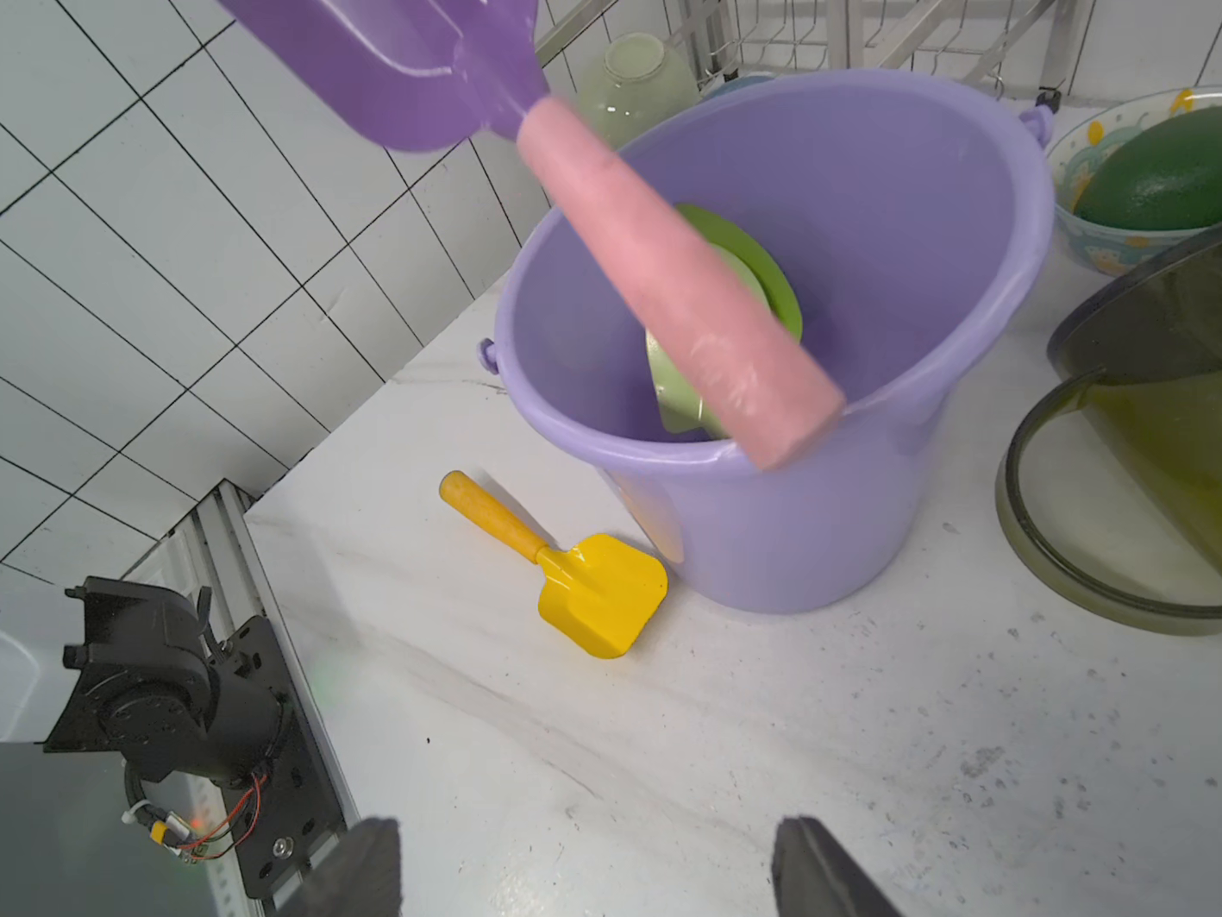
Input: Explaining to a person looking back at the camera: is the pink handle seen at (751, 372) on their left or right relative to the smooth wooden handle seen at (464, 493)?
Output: left
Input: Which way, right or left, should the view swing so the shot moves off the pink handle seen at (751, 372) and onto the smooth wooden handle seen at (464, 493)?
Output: left
